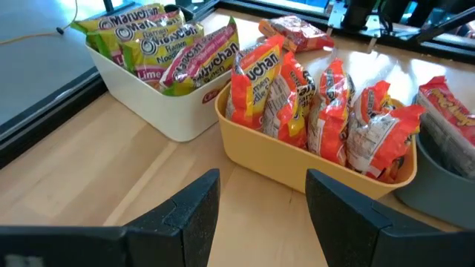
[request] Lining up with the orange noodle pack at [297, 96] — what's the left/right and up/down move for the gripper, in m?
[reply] Right 0.047 m / up 0.011 m.
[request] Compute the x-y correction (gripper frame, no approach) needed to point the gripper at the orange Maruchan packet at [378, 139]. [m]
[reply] Right 0.113 m / down 0.020 m.
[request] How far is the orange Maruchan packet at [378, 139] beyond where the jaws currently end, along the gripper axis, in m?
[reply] 0.102 m.
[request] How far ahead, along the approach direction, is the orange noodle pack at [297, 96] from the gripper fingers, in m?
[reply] 0.140 m.
